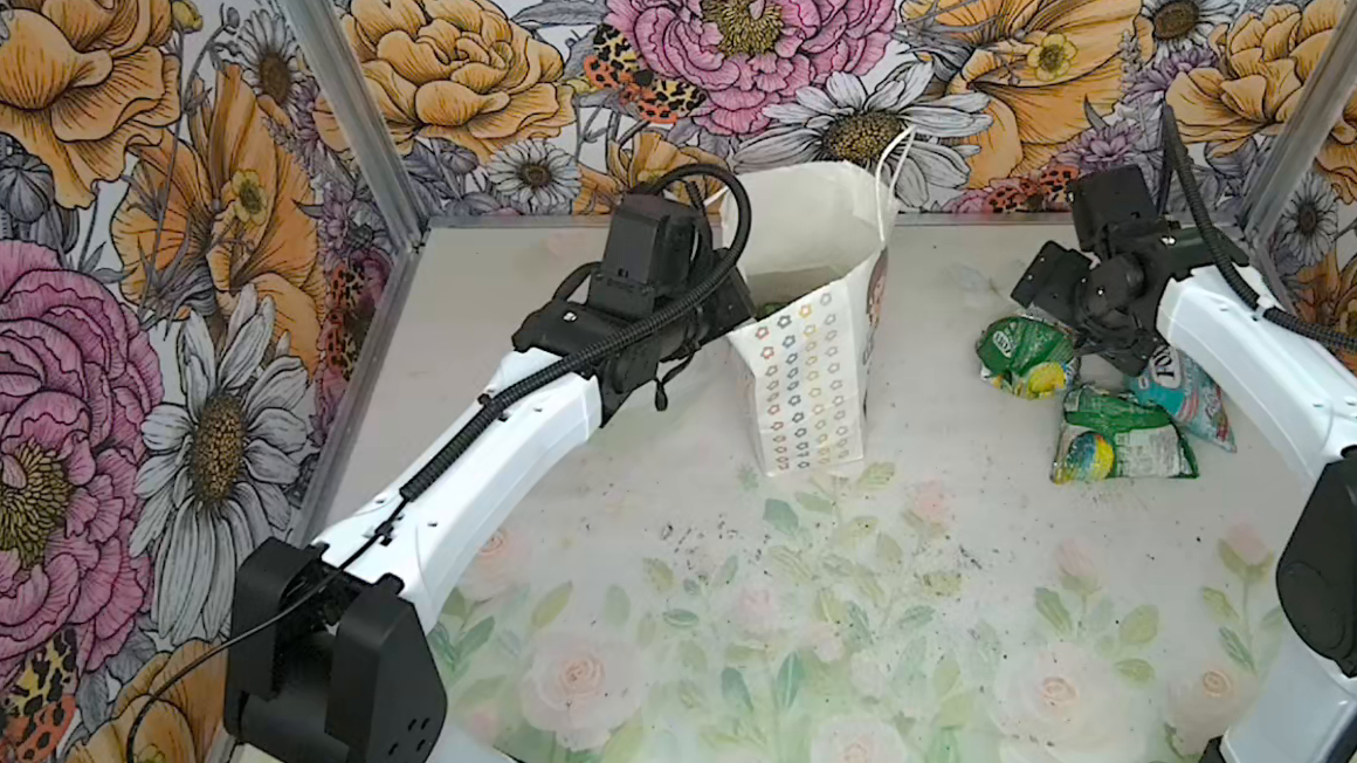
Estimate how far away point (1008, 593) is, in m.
0.906
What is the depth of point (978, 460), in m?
1.006
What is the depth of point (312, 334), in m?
1.038
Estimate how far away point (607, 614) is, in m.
0.893
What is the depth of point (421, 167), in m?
1.205
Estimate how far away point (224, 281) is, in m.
0.874
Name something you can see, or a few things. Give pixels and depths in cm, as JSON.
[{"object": "green snack packet", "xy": [1147, 444], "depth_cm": 95.5}]
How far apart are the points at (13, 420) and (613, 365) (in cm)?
45.1
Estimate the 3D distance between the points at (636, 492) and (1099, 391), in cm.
52.5
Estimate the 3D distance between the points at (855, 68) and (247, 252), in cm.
70.0
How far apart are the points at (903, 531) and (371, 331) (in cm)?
74.7
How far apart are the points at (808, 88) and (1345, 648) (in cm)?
81.9
